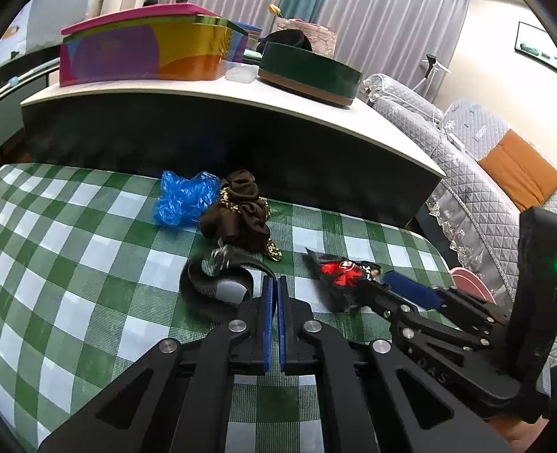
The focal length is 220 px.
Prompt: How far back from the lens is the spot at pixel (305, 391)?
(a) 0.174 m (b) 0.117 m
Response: (b) 0.117 m

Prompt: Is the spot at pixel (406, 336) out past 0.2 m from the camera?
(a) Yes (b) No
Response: (b) No

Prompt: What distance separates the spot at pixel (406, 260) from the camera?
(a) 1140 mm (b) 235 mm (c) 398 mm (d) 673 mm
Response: (b) 235 mm

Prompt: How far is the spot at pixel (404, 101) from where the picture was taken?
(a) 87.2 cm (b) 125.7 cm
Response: (b) 125.7 cm

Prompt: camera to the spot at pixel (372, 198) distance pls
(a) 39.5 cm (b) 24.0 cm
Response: (b) 24.0 cm

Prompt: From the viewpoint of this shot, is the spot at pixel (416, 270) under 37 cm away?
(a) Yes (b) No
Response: (a) Yes

